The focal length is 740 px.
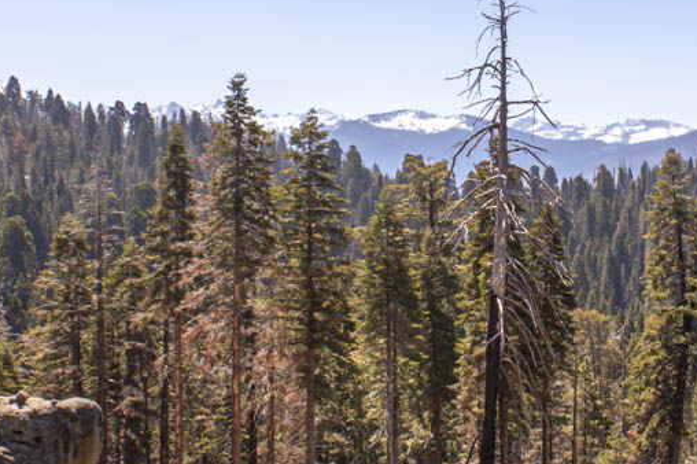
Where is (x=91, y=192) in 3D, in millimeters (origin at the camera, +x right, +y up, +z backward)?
(-9451, 1544, -28765)

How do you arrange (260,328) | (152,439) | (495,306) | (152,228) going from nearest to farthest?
(495,306), (260,328), (152,228), (152,439)

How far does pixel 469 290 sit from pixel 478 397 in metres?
3.39

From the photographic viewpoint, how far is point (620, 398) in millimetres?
54917

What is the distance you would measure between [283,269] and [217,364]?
4524 millimetres

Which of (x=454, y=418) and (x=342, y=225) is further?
(x=454, y=418)

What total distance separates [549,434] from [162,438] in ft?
45.2

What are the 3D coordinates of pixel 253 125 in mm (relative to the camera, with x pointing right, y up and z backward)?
(-2373, 2783, -19328)

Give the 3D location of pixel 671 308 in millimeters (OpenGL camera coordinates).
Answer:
(9772, -2269, -21617)

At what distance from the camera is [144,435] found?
31939 mm

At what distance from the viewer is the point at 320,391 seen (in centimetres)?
2105

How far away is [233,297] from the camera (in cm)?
1999

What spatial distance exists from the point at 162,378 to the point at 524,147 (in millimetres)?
19478

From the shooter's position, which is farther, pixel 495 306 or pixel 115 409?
pixel 115 409

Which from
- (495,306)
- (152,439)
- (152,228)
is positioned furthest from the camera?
(152,439)

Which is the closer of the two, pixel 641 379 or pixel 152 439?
pixel 641 379

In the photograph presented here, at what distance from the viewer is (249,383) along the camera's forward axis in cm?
2202

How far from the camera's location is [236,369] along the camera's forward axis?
20.3 metres

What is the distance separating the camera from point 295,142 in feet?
64.7

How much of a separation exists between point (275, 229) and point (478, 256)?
5521mm

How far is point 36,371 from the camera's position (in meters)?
29.1

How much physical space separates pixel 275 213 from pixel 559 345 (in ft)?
28.4

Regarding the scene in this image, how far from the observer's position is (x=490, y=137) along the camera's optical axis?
39.7ft
